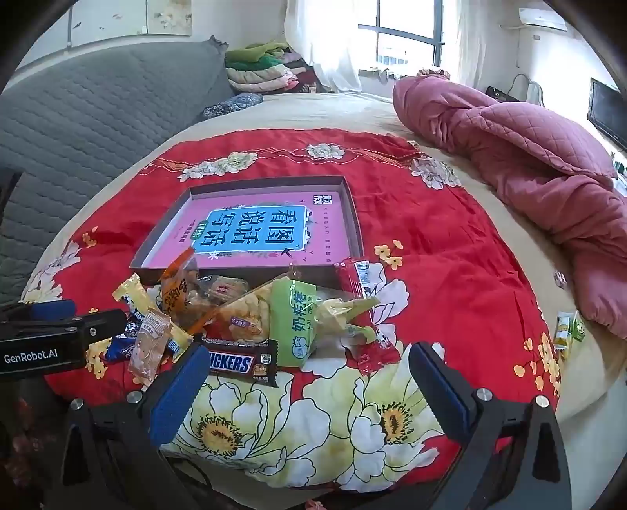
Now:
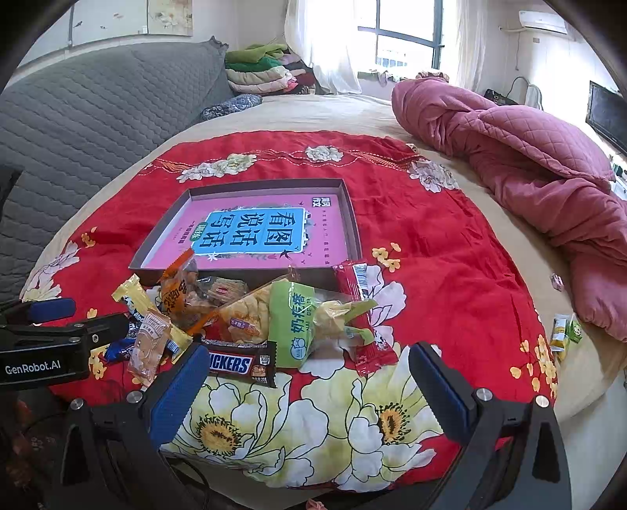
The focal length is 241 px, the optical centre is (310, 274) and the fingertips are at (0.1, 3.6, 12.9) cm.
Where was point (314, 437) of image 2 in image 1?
[315, 437]
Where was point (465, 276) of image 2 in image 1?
[467, 274]
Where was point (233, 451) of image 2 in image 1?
[234, 451]
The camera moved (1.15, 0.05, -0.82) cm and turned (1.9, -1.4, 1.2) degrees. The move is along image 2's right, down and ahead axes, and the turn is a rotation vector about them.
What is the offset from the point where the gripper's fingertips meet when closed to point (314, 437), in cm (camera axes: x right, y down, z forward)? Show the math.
In image 1: (315, 437)
Lens distortion: too large to triangulate
Depth by eye ≈ 16.2 cm
Right of the camera ≈ 0.3 cm
Down from the camera ≈ 13.1 cm
Offset = (right, down, depth) - fingertips = (0.3, 13.1, 16.2) - (0.1, 3.6, 12.9) = (0.2, 9.5, 3.3) cm
Between the fingers? no
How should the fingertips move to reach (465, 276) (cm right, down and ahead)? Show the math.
In image 1: (467, 274)
Lens distortion: too large to triangulate
Depth by eye ≈ 27.6 cm
Right of the camera ≈ 20.8 cm
Down from the camera ≈ 0.2 cm
Offset = (right, down, depth) - fingertips = (20.8, 0.2, 27.6) - (0.1, 3.6, 12.9) = (20.7, -3.4, 14.7) cm
Between the fingers? no
